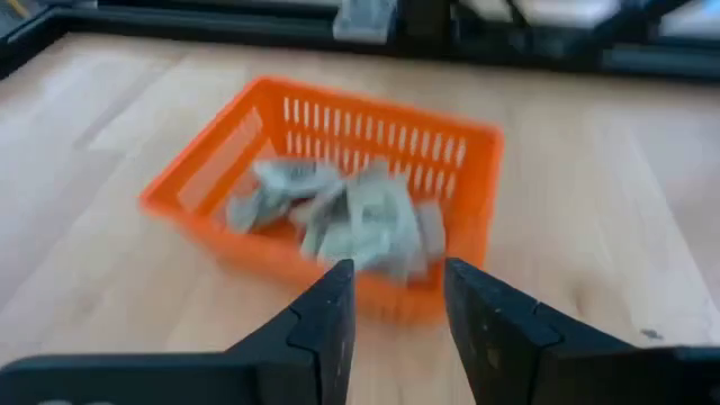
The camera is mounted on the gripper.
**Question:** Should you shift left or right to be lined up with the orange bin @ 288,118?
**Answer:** left

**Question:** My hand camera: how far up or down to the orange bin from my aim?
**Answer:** up by 1.1 in

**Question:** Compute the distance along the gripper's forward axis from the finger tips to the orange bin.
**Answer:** about 5.6 in

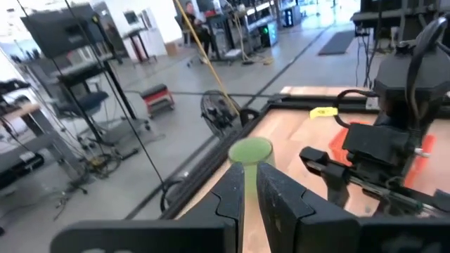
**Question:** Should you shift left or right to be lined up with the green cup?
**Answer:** right

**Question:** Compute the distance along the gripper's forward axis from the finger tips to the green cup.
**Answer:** about 11.9 in

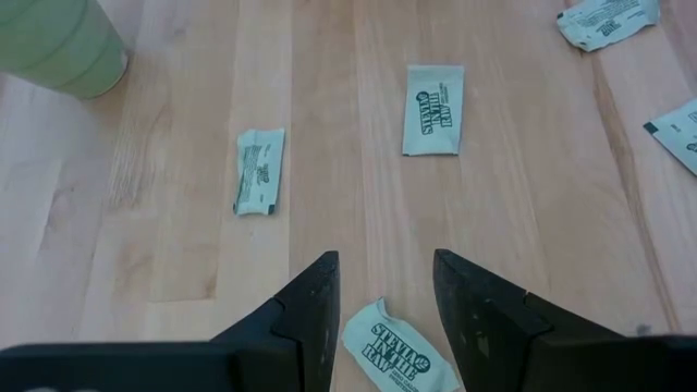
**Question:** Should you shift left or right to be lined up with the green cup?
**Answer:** left

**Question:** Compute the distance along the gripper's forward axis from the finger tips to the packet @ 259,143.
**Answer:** about 5.4 in

